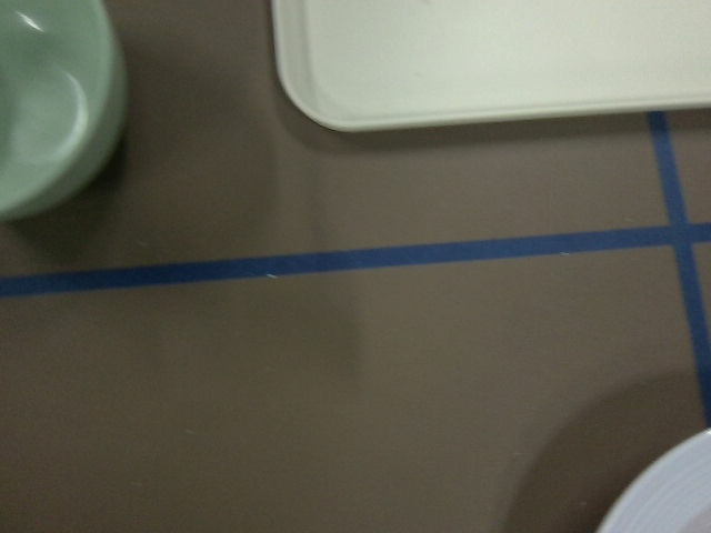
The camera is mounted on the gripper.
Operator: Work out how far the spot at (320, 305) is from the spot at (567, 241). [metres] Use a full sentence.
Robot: Measured point to point, the spot at (320, 305) and the spot at (567, 241) are 0.127 metres apart.
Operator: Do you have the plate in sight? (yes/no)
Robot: Yes.
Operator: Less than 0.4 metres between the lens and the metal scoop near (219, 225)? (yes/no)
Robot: I don't see the metal scoop anywhere in the frame.
